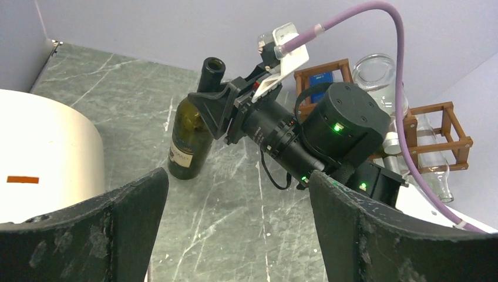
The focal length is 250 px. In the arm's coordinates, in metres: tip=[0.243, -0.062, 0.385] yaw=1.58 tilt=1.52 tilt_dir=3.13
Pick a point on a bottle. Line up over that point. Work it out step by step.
Bottle: at (191, 135)
Where the gripper would land: (171, 272)
Gap right in the image ≈ -0.017 m (measured parallel to the ground, though from here the point appears right of the landing spot)
Gap up in the image ≈ 0.174 m
Image right, in the arm's axes = (cos(yaw), sin(yaw)) = (cos(1.58), sin(1.58)) = (-0.009, 1.000)
Image up, in the arm's axes = (-sin(yaw), cos(yaw)) = (-1.000, -0.009)
Move = gap right * image right + gap up * image up = -0.017 * (-0.009, 1.000) + 0.174 * (-1.000, -0.009) = (-0.174, -0.019) m
New position = tip + move = (0.243, -0.062) + (-0.174, -0.019) = (0.069, -0.081) m
Length of the move = sqrt((-0.174)^2 + (-0.019)^2) = 0.175 m
Lined up before the move (within 0.02 m)? 0.175 >= 0.02, so no
